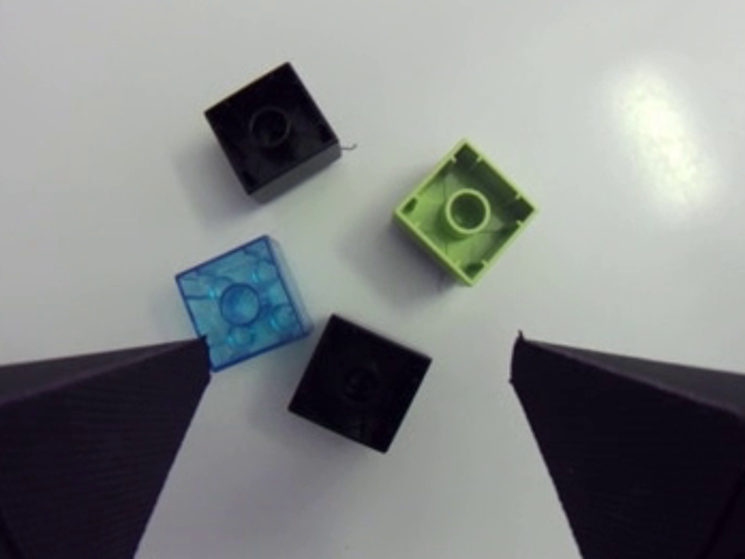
- Compared with the small black square brick at pixel x=362, y=378, which side edge of the frame is the translucent blue brick at pixel x=242, y=303 closer to, right or left?
= left
- Suppose a hand passes sideways just in front of the lens, blocking the small black square brick at pixel x=362, y=378 earlier than the translucent blue brick at pixel x=242, y=303. From which side, right or left, did it enter?
= right
